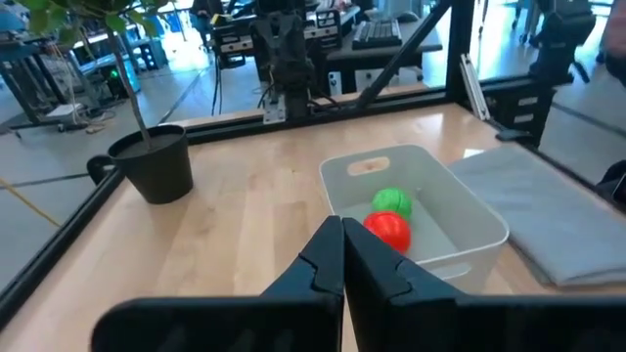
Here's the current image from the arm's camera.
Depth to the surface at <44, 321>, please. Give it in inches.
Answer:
13.8
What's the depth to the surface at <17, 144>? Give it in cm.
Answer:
358.1
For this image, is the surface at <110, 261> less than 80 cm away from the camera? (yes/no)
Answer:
yes
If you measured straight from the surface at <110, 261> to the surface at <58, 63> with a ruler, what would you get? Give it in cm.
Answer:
498.2
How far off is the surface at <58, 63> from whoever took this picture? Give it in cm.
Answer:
402.6
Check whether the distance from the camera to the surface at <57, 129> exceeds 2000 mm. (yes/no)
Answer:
yes
